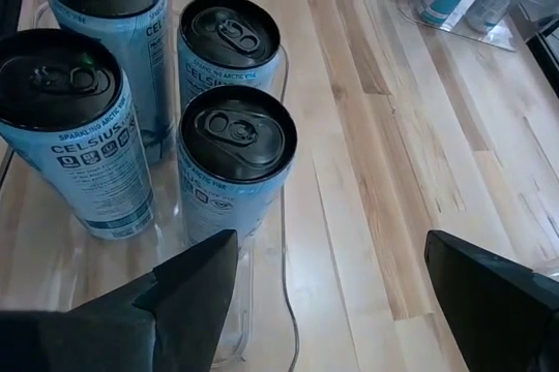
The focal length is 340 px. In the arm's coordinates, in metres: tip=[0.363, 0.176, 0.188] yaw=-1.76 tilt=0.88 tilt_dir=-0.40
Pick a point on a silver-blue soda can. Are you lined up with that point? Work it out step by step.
Silver-blue soda can: pixel (236, 140)
Going straight down, the gripper lands at: (256, 320)
Offset right in the picture: about -0.033 m
Offset up in the picture: about 0.058 m
Picture right, in the arm's axes = (cos(yaw), sin(yaw)) = (cos(-1.76), sin(-1.76)) = (-0.188, -0.982)
Picture up, in the arm's axes = (-sin(yaw), cos(yaw)) = (0.982, -0.188)
Move = offset right * picture right + offset up * picture up = -0.033 * (-0.188, -0.982) + 0.058 * (0.982, -0.188) = (0.063, 0.022) m
Target = tip + move = (0.363, 0.176) + (0.063, 0.022) = (0.426, 0.198) m
Distance to move = sqrt(0.063^2 + 0.022^2) = 0.067 m
Lined up (within 0.02 m)? 0.067 >= 0.02, so no
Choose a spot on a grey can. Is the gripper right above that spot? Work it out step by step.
Grey can: pixel (229, 39)
Going straight down, the gripper lands at: (256, 320)
Offset right in the picture: about -0.043 m
Offset up in the picture: about 0.119 m
Picture right, in the arm's axes = (cos(yaw), sin(yaw)) = (cos(-1.76), sin(-1.76)) = (-0.188, -0.982)
Picture up, in the arm's axes = (-sin(yaw), cos(yaw)) = (0.982, -0.188)
Move = offset right * picture right + offset up * picture up = -0.043 * (-0.188, -0.982) + 0.119 * (0.982, -0.188) = (0.125, 0.020) m
Target = tip + move = (0.363, 0.176) + (0.125, 0.020) = (0.488, 0.196) m
Distance to move = sqrt(0.125^2 + 0.020^2) = 0.127 m
Lined up (within 0.02 m)? 0.127 >= 0.02, so no
